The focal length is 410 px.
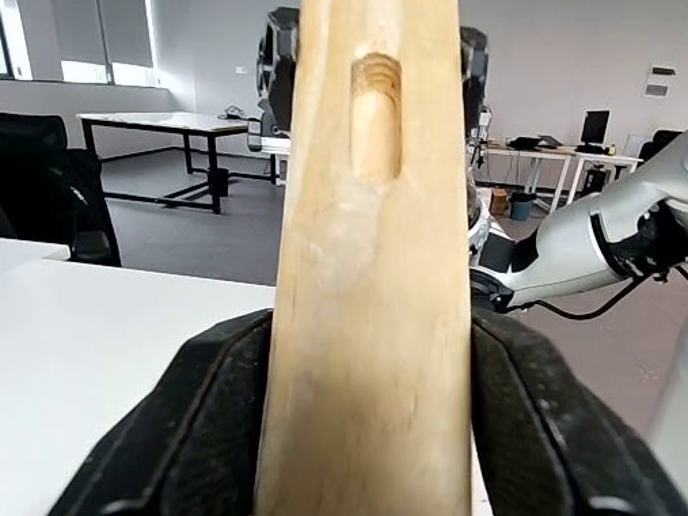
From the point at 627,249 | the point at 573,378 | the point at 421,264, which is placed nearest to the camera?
the point at 573,378

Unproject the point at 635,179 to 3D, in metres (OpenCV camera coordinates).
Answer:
(0.227, -0.060, 0.321)

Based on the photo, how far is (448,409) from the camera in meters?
0.072

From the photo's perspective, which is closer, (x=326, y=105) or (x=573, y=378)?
(x=573, y=378)

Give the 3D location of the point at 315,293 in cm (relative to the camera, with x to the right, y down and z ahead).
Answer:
(-0.5, 0.7, 8.0)

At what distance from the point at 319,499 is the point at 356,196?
2.27 inches

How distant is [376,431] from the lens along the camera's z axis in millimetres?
71

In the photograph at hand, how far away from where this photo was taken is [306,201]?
0.283 feet

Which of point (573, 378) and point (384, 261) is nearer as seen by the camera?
point (573, 378)

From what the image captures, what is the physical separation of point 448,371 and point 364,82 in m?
0.068

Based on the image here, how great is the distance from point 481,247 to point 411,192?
1.108ft

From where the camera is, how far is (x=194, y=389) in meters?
0.062

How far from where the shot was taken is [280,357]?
0.076 m

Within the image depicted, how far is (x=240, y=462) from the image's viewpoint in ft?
0.222

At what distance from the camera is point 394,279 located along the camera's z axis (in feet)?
0.263

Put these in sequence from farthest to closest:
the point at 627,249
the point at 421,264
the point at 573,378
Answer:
1. the point at 627,249
2. the point at 421,264
3. the point at 573,378

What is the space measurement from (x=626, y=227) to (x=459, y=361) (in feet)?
1.039

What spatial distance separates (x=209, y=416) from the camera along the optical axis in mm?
59

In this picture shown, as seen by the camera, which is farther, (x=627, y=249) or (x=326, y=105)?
(x=627, y=249)

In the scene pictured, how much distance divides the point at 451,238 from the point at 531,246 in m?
0.330

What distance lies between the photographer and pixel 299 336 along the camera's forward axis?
0.253ft

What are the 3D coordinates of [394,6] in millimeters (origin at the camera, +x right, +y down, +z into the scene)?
(12, -59, 102)

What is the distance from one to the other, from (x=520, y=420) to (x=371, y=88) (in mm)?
77
